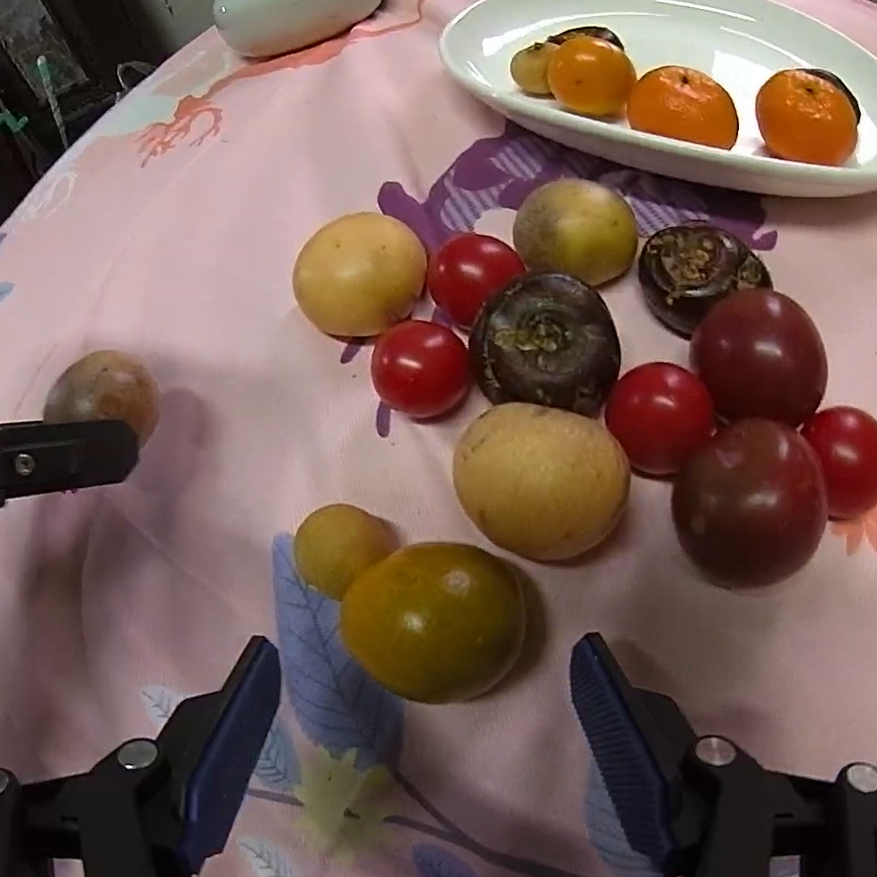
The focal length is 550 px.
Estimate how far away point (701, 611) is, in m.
0.127
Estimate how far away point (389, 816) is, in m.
0.128
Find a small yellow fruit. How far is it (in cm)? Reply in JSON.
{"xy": [338, 540], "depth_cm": 13.6}
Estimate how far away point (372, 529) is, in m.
0.140
